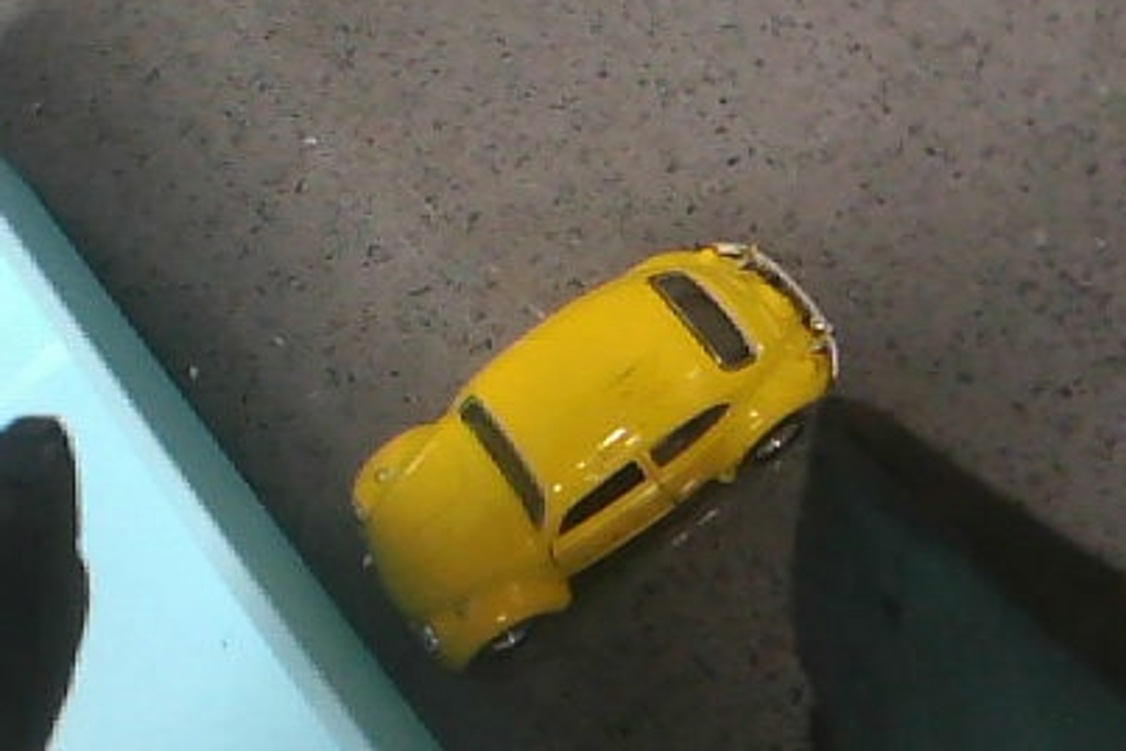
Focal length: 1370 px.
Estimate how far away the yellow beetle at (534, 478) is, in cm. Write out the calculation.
Physical span ≈ 10.7 cm
Edges: (386, 586), (797, 287)
Apparent span = √((797 - 386)² + (586 - 287)²) = 508 px
Distance = focal length · physical span / apparent span = 1370 · 10.7 / 508 = 28.9 cm
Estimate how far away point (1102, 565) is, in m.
0.084
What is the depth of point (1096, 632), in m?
0.076
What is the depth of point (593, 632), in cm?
28.4
